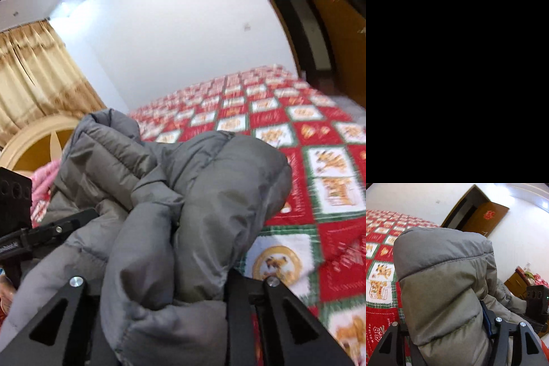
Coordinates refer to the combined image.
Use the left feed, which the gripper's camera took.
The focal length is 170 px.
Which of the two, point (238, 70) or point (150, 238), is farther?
point (238, 70)

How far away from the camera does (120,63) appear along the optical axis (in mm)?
1903

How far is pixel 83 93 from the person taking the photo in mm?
1617

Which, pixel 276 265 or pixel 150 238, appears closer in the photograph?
pixel 150 238

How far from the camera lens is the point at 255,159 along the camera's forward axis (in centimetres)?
10.2

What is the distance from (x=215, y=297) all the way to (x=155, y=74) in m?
2.44

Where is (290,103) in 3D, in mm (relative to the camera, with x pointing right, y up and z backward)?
(293, 219, -366)

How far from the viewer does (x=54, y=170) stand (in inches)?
35.79

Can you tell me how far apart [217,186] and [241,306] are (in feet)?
0.20

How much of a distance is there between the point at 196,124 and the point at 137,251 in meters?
0.46

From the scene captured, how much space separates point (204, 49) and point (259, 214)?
2.20 meters

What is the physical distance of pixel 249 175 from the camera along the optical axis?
9.5cm

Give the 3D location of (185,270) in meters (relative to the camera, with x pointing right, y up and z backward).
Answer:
(0.002, -0.041, -0.075)

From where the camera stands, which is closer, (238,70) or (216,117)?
(216,117)

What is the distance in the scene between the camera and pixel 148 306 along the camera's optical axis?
0.195ft

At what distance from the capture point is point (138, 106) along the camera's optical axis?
2.37 m

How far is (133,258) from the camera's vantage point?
0.07 m
